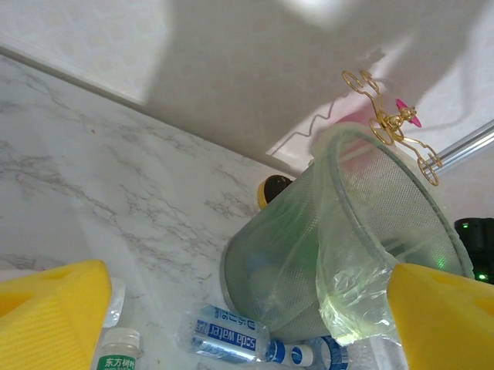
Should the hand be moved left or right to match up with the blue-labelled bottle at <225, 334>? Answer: Left
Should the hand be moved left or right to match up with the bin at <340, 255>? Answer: Right
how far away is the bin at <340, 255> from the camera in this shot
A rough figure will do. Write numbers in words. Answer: Thirty-one centimetres
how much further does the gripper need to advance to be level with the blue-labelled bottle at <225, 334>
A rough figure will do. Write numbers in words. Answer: Eighteen centimetres
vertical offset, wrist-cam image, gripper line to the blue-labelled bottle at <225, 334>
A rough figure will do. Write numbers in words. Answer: Thirty centimetres down
